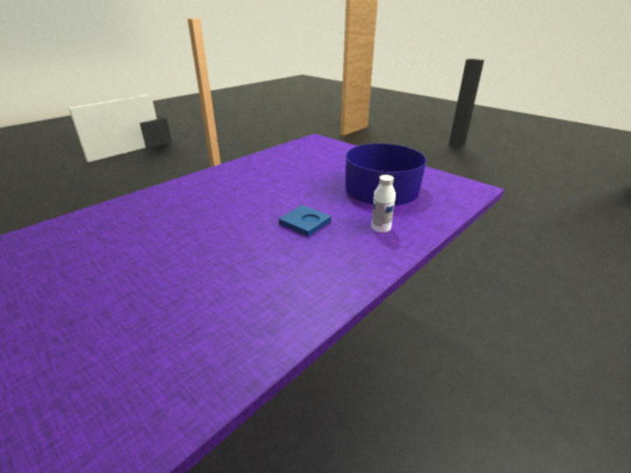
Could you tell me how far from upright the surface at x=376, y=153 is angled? 2°
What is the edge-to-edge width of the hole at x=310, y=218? 5 cm
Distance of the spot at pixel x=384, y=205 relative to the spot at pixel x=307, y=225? 19 cm
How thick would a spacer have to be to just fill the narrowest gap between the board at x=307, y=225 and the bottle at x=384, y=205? 10 cm
